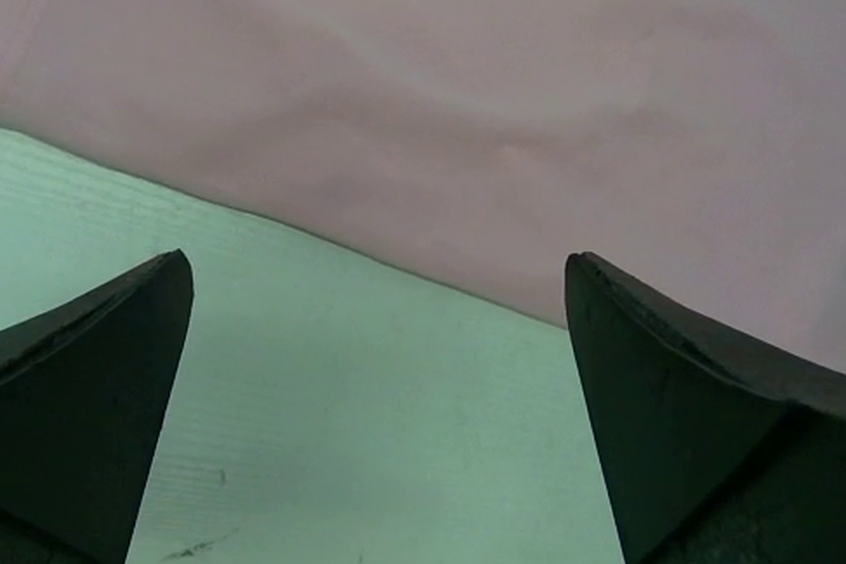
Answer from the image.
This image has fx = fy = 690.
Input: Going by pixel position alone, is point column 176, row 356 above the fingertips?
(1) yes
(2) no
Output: (2)
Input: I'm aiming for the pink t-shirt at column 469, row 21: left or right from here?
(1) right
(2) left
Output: (1)
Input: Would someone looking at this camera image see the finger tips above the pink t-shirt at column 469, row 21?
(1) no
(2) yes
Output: (1)
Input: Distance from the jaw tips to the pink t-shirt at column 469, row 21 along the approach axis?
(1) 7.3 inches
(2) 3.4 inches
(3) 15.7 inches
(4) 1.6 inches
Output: (1)
